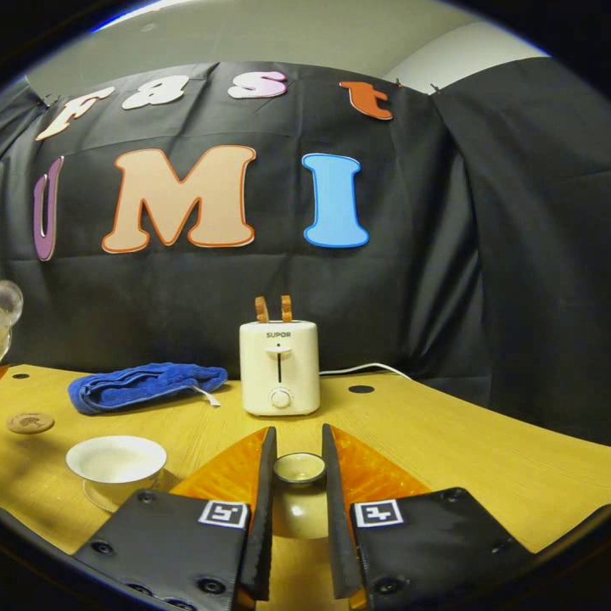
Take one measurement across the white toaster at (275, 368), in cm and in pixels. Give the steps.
Real size ≈ 13.4 cm
Opposite edges: (240, 369), (318, 367)
Size in pixels = √((318 - 240)² + (369 - 367)²) = 78 px
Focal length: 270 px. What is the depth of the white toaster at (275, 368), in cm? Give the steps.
Depth = focal length × real size / size in pixels = 270 × 13.4 / 78 = 46.4 cm
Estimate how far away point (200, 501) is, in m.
0.06
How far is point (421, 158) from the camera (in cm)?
70.5
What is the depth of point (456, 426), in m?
0.33
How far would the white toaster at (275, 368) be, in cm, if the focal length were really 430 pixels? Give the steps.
Depth = focal length × real size / size in pixels = 430 × 13.4 / 78 = 73.9 cm
